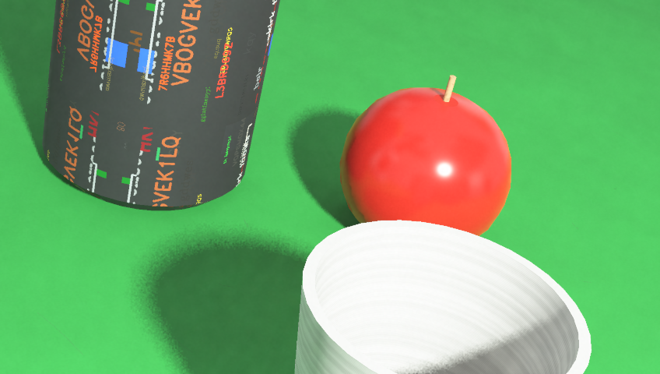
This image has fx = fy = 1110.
<question>Please estimate how far the surface at (75, 82) lies from the surface at (454, 164). (Unit: mm) Number only.</question>
<answer>140</answer>
<question>Please estimate how far the surface at (433, 213) lies from the surface at (110, 76). (Unit: mm) Number only.</question>
<answer>126</answer>
<question>Please estimate how far the surface at (482, 348) lies from the surface at (383, 226). (Unit: mm) Number only.</question>
<answer>45</answer>
<question>Is the surface at (54, 0) nearer to the point the photo was taken from than the surface at (454, 164)?</question>
<answer>no</answer>
<question>How far into the scene is the surface at (75, 82), counting from the camera? (Unit: mm) Number only.</question>
<answer>403</answer>
<question>Tell me the distance between the camera and the surface at (383, 226). (Unit: mm) Number only.</question>
<answer>295</answer>
<question>How far away does the surface at (433, 213) sit from the point where this was shot? (Unit: mm) Number only.</question>
<answer>408</answer>
<question>What depth would a depth sensor at the camera report for the surface at (110, 76)? (Unit: mm) Number only.</question>
<answer>394</answer>
